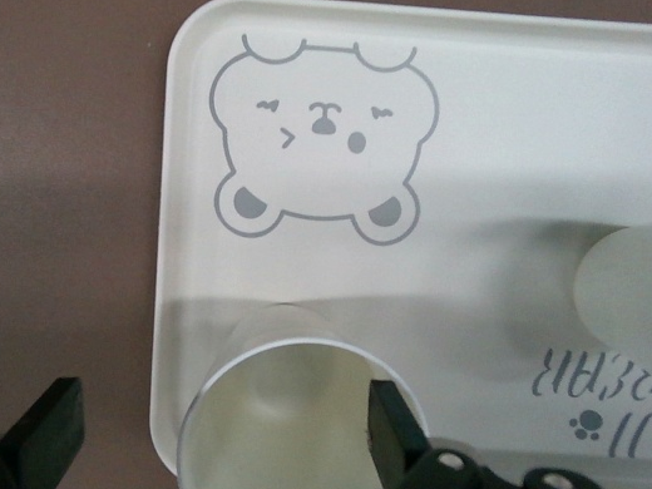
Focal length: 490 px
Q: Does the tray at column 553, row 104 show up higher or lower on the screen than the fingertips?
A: Higher.
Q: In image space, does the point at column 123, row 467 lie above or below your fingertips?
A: Below.
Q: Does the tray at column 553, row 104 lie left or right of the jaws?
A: Right.
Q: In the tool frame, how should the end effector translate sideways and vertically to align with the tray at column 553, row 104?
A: 5.8 inches right, 4.4 inches up.
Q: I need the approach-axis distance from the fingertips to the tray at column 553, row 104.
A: ~2.6 inches.
